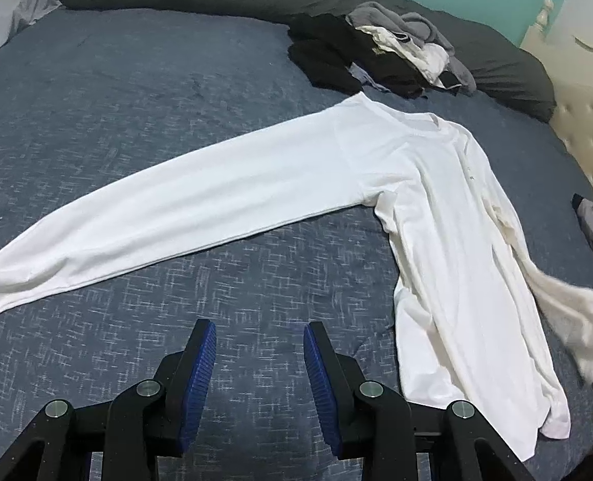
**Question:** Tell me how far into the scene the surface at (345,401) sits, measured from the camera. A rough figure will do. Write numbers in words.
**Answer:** Seventy-eight millimetres.

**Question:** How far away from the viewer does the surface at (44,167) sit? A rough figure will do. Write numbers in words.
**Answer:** Two hundred eighty-five millimetres.

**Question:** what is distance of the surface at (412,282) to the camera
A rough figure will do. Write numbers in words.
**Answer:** Three hundred forty-six millimetres.

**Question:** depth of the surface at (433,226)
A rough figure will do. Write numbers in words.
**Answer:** Four hundred two millimetres.

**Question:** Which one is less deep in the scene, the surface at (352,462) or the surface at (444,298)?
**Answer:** The surface at (352,462).

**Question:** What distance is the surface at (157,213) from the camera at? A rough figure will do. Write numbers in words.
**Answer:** Two hundred ninety-six millimetres.

